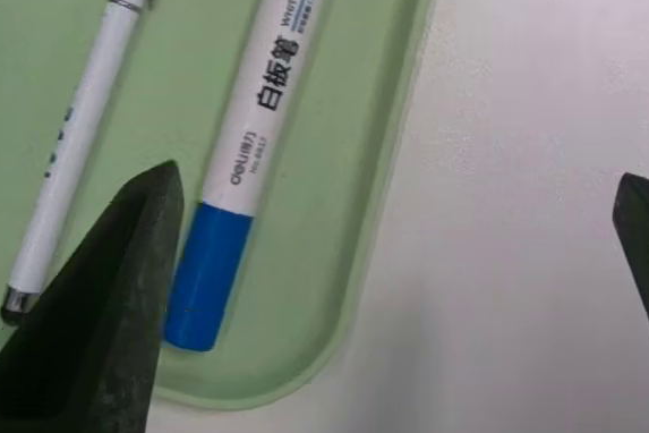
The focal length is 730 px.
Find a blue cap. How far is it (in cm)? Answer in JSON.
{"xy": [219, 227], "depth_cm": 18.7}
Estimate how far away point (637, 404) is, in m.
0.206
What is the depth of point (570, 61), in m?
0.201
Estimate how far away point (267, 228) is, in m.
0.201
